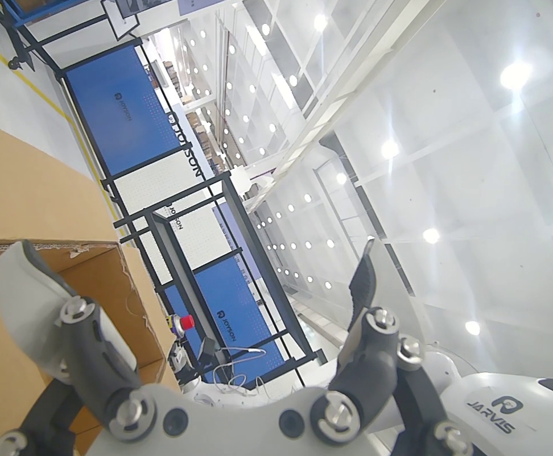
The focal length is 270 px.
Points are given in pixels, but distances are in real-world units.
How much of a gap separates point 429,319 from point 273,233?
148.16 inches

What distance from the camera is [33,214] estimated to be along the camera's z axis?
23.4 cm

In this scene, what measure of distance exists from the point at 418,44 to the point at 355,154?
202.4 centimetres

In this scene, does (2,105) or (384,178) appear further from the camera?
(384,178)

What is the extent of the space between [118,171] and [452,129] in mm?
4692

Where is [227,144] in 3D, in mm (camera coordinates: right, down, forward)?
(-1111, -1897, 6116)

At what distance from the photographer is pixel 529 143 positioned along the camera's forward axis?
12.039 ft

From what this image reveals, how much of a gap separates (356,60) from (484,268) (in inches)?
150.88

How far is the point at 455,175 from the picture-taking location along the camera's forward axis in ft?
14.699

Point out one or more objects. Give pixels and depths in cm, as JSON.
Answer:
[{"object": "box", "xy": [75, 278], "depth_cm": 43.4}]

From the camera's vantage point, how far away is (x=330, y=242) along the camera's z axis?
22.353ft

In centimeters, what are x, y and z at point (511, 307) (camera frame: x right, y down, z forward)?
(365.0, 122.9, 452.6)

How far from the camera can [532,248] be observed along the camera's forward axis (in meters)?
4.074

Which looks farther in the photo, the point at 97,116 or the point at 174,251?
the point at 97,116

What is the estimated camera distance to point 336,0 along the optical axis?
4.314 meters

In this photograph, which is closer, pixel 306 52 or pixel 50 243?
pixel 50 243

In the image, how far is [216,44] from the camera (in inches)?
196.60

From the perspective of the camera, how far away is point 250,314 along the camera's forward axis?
318.0 centimetres
